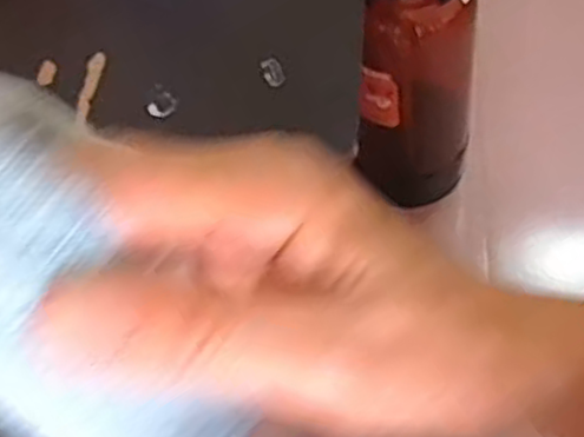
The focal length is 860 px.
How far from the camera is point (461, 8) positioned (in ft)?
4.117

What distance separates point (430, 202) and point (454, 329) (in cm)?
142.9

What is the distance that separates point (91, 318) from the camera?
0.543 feet

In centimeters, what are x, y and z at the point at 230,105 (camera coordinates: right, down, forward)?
(-6.0, -11.4, 85.8)

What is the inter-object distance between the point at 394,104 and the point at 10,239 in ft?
3.998

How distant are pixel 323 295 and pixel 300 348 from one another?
0.012 metres

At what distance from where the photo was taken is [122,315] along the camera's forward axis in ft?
0.551

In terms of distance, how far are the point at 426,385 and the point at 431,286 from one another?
0.023m

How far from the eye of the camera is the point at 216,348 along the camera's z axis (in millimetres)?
175

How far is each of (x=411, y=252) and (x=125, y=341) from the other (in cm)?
6.6

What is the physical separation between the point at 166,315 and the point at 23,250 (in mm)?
30

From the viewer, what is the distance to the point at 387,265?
0.192 metres

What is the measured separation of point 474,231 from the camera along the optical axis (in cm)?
188.6

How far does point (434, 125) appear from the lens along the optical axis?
58.75 inches

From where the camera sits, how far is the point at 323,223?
19.3cm

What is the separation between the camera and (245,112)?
858 mm

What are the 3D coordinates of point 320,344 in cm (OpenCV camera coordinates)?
(0.6, 2.6, 18.3)

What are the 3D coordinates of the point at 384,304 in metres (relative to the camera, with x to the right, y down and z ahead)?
(0.020, 0.018, 0.189)
